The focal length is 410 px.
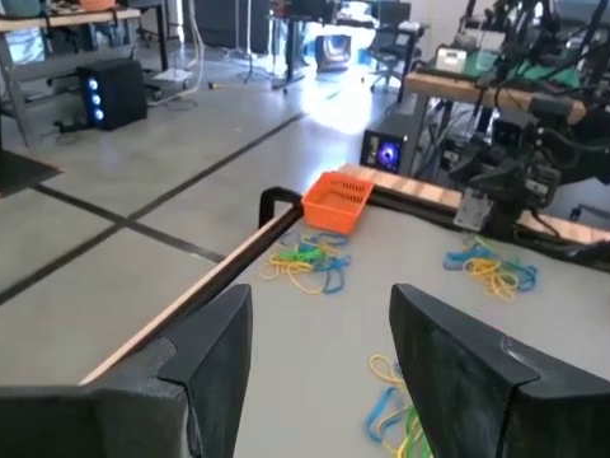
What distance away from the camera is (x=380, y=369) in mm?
539

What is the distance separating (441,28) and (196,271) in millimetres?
3225

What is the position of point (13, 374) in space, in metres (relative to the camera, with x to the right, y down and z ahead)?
(-1.007, 0.502, 1.349)

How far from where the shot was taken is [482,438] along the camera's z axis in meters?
0.067

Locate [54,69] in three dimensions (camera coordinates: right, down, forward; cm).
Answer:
(-175.8, -111.7, 277.5)

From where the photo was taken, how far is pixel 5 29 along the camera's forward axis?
91.60 inches

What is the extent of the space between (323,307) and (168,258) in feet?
4.867

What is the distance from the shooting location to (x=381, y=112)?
156.71 inches

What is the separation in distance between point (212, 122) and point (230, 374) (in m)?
3.599

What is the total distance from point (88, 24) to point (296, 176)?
1.935 meters

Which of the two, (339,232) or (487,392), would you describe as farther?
(339,232)

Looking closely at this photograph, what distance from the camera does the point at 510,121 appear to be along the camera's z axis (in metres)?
0.649

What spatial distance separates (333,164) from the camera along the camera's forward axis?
2965 millimetres

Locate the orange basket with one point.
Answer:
(337, 202)

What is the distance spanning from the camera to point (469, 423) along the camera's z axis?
70 millimetres

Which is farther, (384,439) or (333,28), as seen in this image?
(333,28)

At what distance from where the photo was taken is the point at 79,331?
1532mm

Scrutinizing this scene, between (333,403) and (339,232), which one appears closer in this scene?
(333,403)
